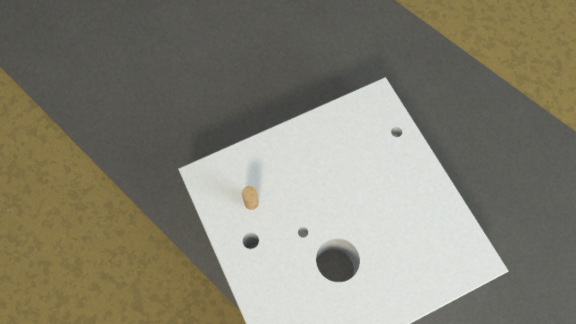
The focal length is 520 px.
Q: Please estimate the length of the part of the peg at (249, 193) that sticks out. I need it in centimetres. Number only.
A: 1.6
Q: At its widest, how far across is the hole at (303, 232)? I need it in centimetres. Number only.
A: 0.5
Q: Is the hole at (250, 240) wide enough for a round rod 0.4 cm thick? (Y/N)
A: Y
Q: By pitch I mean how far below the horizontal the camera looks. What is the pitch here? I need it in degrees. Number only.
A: 69
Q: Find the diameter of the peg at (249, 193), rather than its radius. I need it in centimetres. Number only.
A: 0.7
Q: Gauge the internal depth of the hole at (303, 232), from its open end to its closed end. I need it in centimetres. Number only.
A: 0.8
